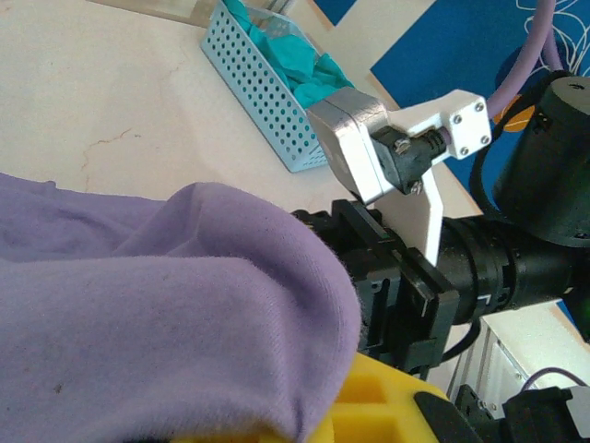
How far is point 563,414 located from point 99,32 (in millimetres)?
682

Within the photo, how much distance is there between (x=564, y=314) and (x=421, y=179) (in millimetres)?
666

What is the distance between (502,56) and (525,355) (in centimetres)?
54.1

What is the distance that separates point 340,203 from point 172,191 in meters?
0.246

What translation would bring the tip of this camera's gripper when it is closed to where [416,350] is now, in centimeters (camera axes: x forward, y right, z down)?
(5.7, 4.9, 1.9)

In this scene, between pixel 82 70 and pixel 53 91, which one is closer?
pixel 53 91

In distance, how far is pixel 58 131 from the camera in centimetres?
33.9

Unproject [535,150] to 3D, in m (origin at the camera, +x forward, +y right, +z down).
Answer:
(0.162, 0.108, -0.032)

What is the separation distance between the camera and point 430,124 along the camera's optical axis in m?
0.133

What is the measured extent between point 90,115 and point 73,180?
9.0 cm

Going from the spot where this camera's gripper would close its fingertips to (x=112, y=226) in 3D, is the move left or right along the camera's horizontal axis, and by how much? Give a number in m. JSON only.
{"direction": "left", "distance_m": 0.156}

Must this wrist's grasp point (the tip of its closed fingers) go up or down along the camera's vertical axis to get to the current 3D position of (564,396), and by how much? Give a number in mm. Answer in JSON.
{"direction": "down", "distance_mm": 148}

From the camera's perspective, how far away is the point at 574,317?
204mm

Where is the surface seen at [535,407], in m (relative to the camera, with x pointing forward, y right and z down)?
(0.383, 0.256, 0.199)

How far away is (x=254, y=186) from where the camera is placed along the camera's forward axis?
0.481 m

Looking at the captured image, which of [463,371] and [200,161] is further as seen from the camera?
[463,371]

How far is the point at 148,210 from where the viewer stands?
346 mm

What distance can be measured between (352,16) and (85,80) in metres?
0.502

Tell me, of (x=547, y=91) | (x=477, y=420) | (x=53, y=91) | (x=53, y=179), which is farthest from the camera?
(x=477, y=420)

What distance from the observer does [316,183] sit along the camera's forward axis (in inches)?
23.08

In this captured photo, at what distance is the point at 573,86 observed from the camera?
16.2 cm

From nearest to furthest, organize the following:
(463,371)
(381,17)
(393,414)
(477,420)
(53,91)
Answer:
(393,414)
(53,91)
(477,420)
(463,371)
(381,17)

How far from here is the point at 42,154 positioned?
0.317 m

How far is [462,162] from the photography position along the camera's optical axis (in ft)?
2.126

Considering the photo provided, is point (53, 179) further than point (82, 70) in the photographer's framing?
No

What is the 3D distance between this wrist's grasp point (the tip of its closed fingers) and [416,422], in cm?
4.0

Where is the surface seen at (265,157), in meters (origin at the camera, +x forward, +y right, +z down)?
(0.534, -0.045, -0.093)
